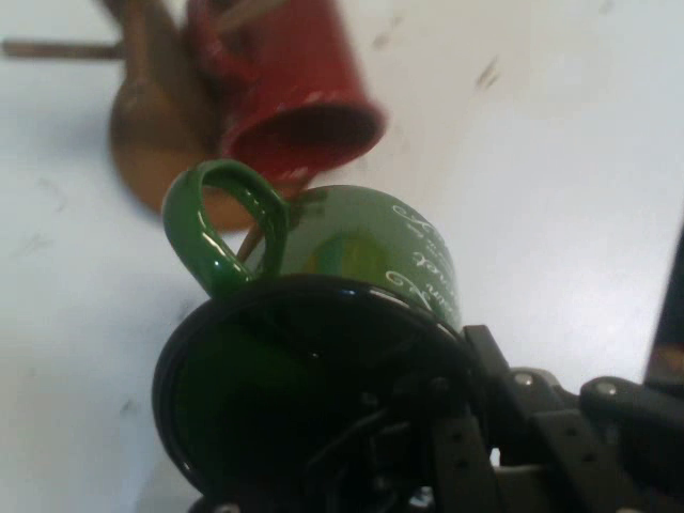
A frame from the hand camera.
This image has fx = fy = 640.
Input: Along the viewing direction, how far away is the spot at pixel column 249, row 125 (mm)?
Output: 339 mm.
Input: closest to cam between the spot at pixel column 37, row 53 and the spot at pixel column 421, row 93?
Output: The spot at pixel column 37, row 53.
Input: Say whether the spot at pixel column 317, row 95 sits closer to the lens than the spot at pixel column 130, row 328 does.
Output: Yes.
